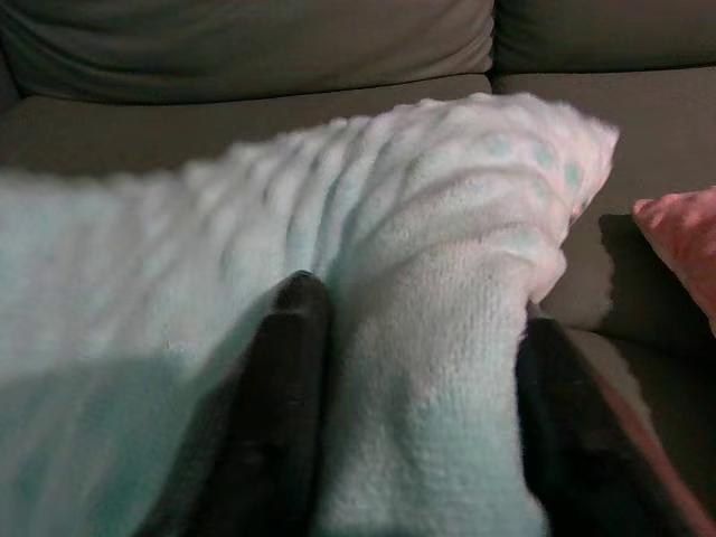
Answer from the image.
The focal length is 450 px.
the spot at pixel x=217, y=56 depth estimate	401 millimeters.
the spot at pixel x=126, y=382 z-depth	96 millimeters.
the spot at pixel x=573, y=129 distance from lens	160 millimeters.
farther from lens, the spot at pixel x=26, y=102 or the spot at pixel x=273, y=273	The spot at pixel x=26, y=102.
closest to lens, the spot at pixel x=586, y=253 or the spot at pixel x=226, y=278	The spot at pixel x=226, y=278.
